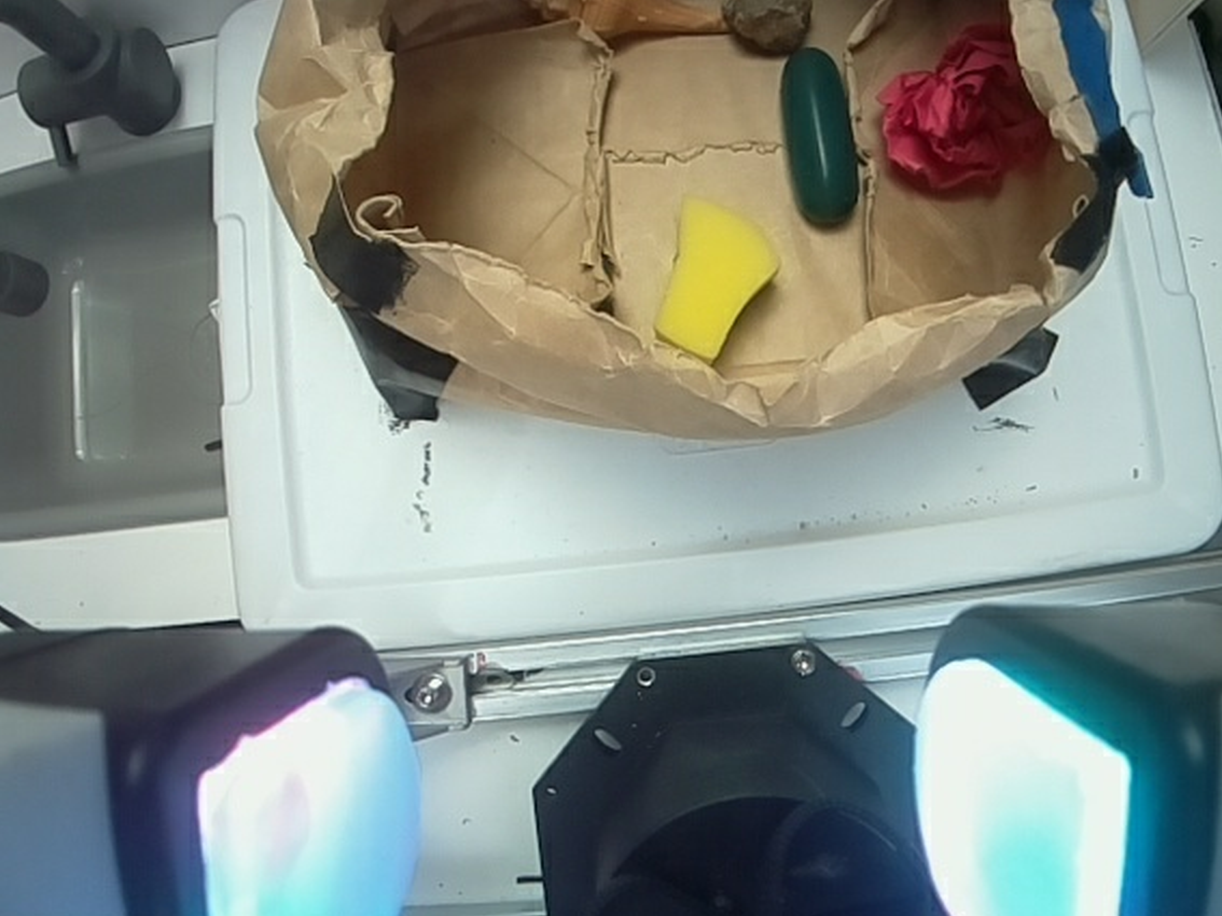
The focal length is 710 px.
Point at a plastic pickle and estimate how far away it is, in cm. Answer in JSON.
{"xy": [817, 134], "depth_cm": 27.7}
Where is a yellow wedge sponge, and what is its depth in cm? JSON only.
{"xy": [714, 279], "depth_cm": 26.3}
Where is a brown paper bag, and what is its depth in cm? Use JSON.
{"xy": [522, 335], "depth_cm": 16.6}
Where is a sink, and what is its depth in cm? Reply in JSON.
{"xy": [91, 348], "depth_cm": 38.0}
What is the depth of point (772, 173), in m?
0.292
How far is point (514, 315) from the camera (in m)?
0.166
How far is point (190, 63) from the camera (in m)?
0.331
